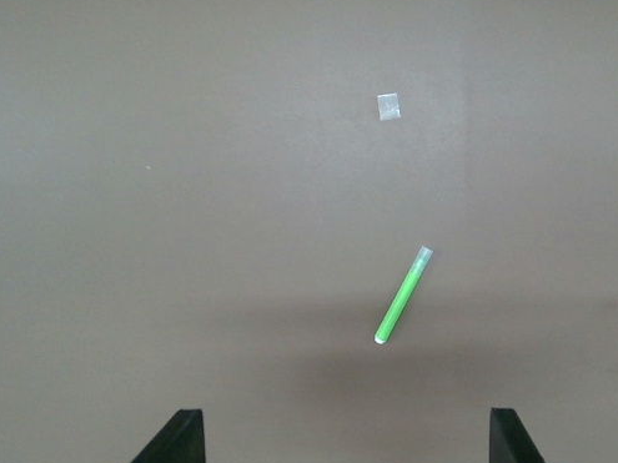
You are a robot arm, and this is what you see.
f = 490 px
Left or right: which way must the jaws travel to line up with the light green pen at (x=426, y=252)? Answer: Should be right.
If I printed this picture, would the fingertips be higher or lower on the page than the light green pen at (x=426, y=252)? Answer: The fingertips are lower in the picture.
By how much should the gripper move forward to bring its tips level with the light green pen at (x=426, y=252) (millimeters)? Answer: 430 mm from the fingertips.
